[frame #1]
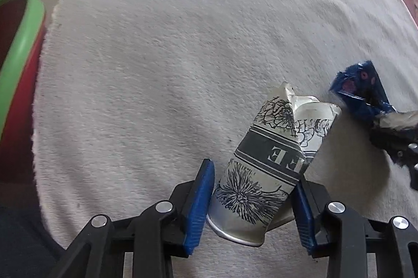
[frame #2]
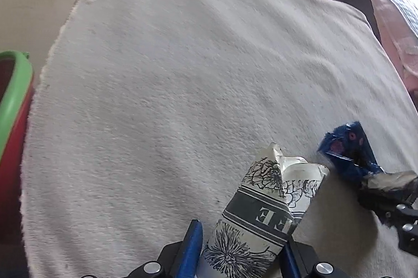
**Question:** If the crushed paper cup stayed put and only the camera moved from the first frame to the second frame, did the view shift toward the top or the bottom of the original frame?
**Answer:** the top

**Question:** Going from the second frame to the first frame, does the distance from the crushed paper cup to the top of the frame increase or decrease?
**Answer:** decrease

